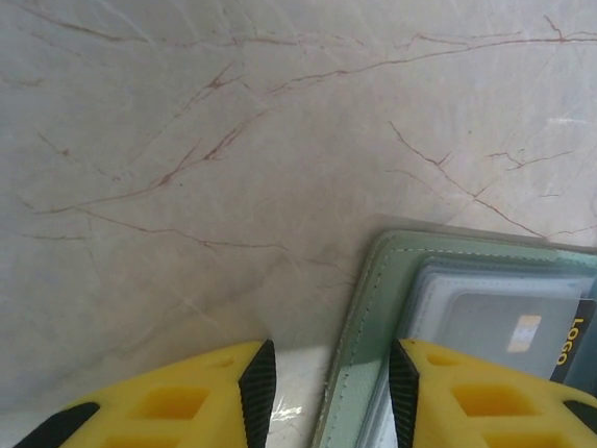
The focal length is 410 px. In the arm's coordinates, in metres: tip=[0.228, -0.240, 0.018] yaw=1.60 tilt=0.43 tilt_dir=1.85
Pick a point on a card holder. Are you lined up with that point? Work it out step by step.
Card holder: at (363, 329)
Going straight down, the gripper lands at: (323, 349)
Gap right in the picture ≈ 0.009 m
Gap up in the picture ≈ 0.004 m
Picture right, in the arm's axes = (cos(yaw), sin(yaw)) = (cos(1.60), sin(1.60)) = (-0.029, 1.000)
Picture up, in the arm's axes = (-sin(yaw), cos(yaw)) = (-1.000, -0.029)
Move = gap right × picture right + gap up × picture up = 0.009 × (-0.029, 1.000) + 0.004 × (-1.000, -0.029) = (-0.004, 0.009) m
Target = tip + move = (0.228, -0.240) + (-0.004, 0.009) = (0.224, -0.231) m
Length of the move = √((-0.004)² + 0.009²) = 0.010 m
Lined up (within 0.02 m)? 0.010 < 0.02, so yes
